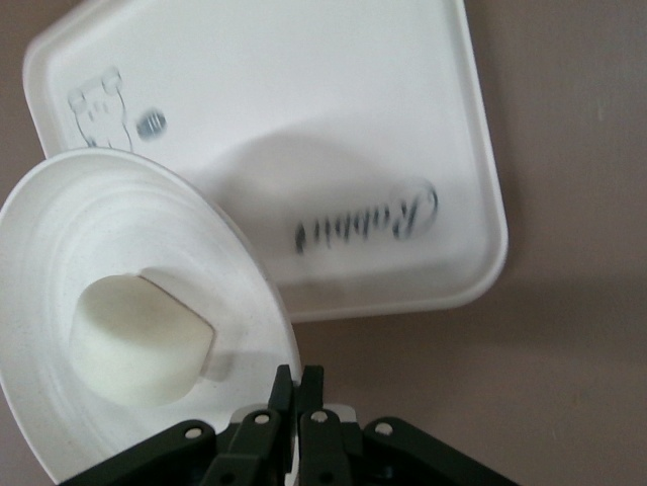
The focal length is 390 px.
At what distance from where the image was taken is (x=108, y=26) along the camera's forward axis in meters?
0.255

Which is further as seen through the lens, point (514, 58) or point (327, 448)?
point (514, 58)

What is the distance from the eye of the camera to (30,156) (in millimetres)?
323

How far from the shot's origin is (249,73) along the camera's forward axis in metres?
0.218

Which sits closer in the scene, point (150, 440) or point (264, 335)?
point (150, 440)

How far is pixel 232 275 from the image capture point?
178 millimetres

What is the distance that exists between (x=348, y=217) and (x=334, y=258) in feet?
0.083

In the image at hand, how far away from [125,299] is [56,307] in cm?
8.5

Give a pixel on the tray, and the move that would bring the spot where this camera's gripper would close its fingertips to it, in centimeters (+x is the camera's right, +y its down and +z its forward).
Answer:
[304,91], offset (0.0, -14.1, 4.3)

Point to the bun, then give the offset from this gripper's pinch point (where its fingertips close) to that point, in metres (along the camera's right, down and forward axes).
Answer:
(136, 339), offset (-0.074, -0.017, 0.010)

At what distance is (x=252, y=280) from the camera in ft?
0.560

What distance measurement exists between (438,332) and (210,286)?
0.390 ft

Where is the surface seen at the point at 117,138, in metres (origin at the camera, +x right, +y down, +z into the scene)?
(-0.146, -0.074, 0.272)

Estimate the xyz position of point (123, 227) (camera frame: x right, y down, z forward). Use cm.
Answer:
(-10.3, -0.9, 19.9)

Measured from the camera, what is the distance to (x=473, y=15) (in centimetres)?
16.9

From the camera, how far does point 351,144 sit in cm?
20.2

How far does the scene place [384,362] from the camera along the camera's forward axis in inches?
8.79

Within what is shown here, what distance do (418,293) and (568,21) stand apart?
0.133 meters

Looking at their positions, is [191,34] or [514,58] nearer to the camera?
[514,58]

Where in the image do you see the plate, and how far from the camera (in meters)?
[61,233], 0.212 meters
